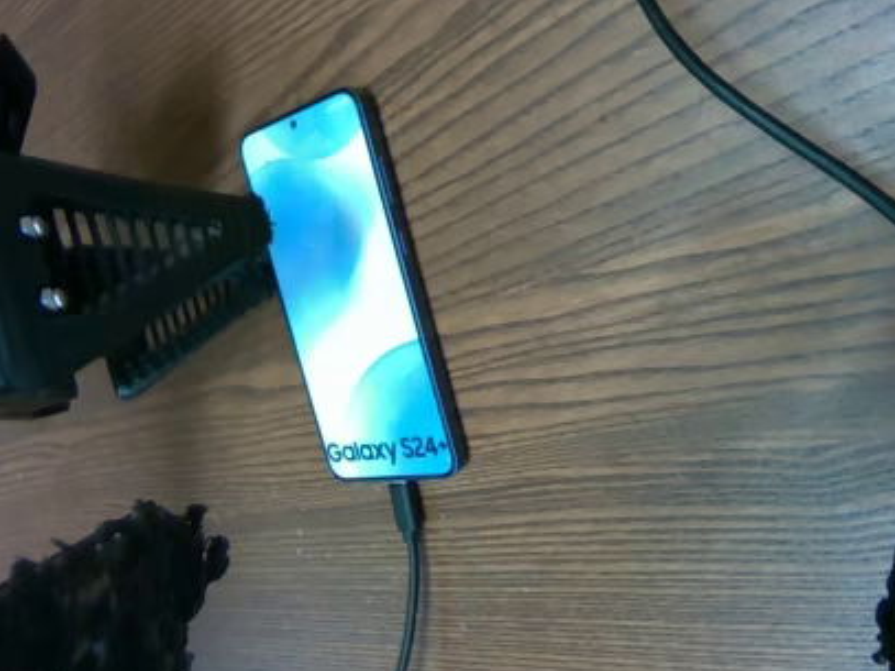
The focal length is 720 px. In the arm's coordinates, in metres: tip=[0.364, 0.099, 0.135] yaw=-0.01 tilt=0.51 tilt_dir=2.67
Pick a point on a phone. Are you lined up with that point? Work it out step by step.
Phone: pixel (313, 155)
Where the gripper would land: (769, 311)
Error right in the picture ~ -0.180 m
Error up in the picture ~ 0.045 m
Picture right, in the arm's axes = (cos(yaw), sin(yaw)) = (cos(-0.01), sin(-0.01)) = (1.000, -0.010)
Picture up, in the arm's axes = (-sin(yaw), cos(yaw)) = (0.010, 1.000)
Move = error right * picture right + error up * picture up = -0.180 * (1.000, -0.010) + 0.045 * (0.010, 1.000) = (-0.180, 0.047) m
Target = tip + move = (0.364, 0.099) + (-0.180, 0.047) = (0.184, 0.146) m
Distance to move = sqrt((-0.180)**2 + 0.047**2) = 0.186 m
Lined up (within 0.02 m)? 0.186 >= 0.02, so no
